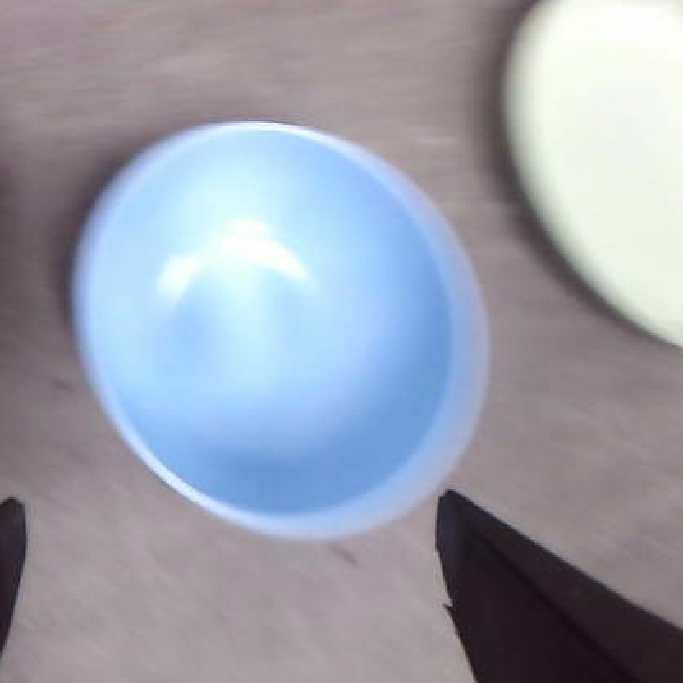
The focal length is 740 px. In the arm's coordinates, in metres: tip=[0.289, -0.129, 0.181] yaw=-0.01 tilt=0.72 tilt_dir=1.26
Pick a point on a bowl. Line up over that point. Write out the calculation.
Bowl: at (281, 327)
Going straight down, the gripper lands at: (128, 554)
Error right in the picture ≈ 0.054 m
Error up in the picture ≈ 0.085 m
Picture right, in the arm's axes = (cos(yaw), sin(yaw)) = (cos(-0.01), sin(-0.01)) = (1.000, -0.010)
Picture up, in the arm's axes = (-sin(yaw), cos(yaw)) = (0.010, 1.000)
Move = error right × picture right + error up × picture up = 0.054 × (1.000, -0.010) + 0.085 × (0.010, 1.000) = (0.055, 0.084) m
Target = tip + move = (0.289, -0.129) + (0.055, 0.084) = (0.344, -0.045) m
Distance to move = √(0.055² + 0.084²) = 0.100 m
Lined up already (within 0.02 m)? 0.100 ≥ 0.02, so no
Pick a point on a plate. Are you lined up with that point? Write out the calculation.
Plate: at (639, 155)
Going straight down, the gripper lands at: (128, 554)
Error right in the picture ≈ 0.242 m
Error up in the picture ≈ 0.189 m
Picture right, in the arm's axes = (cos(yaw), sin(yaw)) = (cos(-0.01), sin(-0.01)) = (1.000, -0.010)
Picture up, in the arm's axes = (-sin(yaw), cos(yaw)) = (0.010, 1.000)
Move = error right × picture right + error up × picture up = 0.242 × (1.000, -0.010) + 0.189 × (0.010, 1.000) = (0.244, 0.187) m
Target = tip + move = (0.289, -0.129) + (0.244, 0.187) = (0.533, 0.058) m
Distance to move = √(0.244² + 0.187²) = 0.307 m
Lined up (within 0.02 m)? 0.307 ≥ 0.02, so no
